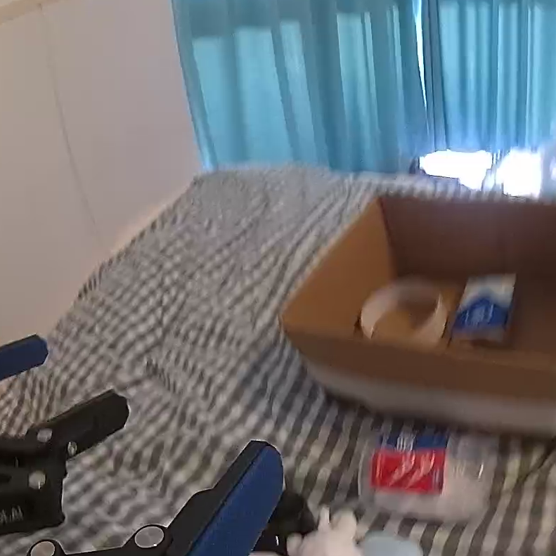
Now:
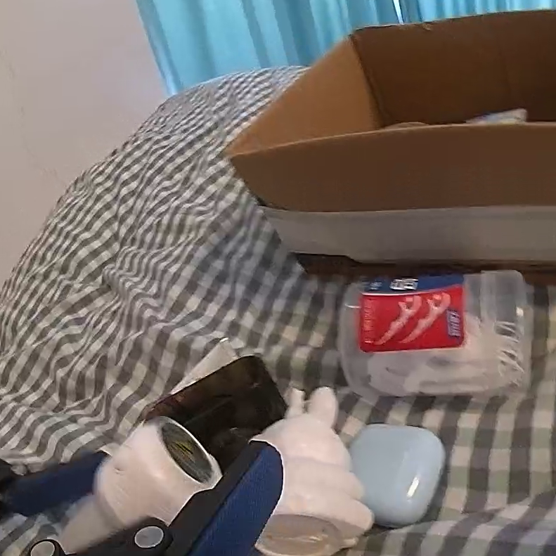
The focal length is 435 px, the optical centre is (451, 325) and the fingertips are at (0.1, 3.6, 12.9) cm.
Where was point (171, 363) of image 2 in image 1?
[220, 461]
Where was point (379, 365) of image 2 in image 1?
[382, 495]
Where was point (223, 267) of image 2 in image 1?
[262, 384]
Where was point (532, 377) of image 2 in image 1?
[488, 510]
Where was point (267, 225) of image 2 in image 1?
[298, 354]
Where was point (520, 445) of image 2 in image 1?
out of view
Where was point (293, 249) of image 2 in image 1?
[319, 381]
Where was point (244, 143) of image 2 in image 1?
[289, 310]
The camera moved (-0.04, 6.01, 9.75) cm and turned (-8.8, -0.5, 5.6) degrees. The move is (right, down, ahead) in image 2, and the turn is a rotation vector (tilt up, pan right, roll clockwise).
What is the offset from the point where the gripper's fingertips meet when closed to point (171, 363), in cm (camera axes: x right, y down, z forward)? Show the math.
In image 1: (220, 461)
Lens distortion: too large to triangulate
Depth ≈ 24.4 cm
Right of the camera ≈ -18.5 cm
Down from the camera ≈ 2.5 cm
Offset = (right, down, depth) − fingertips = (-18.5, 2.5, 24.4) − (0.1, 3.6, 12.9) = (-18.6, -1.1, 11.5) cm
Between the fingers? no
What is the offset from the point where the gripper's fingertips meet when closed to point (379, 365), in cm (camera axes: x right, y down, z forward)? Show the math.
In image 1: (382, 495)
Lens distortion: too large to triangulate
Depth ≈ 20.6 cm
Right of the camera = (x − centre x) × depth ÷ focal length = (379 − 451) × 20.6 ÷ 435 = -3.4 cm
Down from the camera = (y − centre y) × depth ÷ focal length = (365 − 325) × 20.6 ÷ 435 = 1.9 cm
Offset = (right, down, depth) − fingertips = (-3.4, 1.9, 20.6) − (0.1, 3.6, 12.9) = (-3.5, -1.7, 7.7) cm
Between the fingers? no
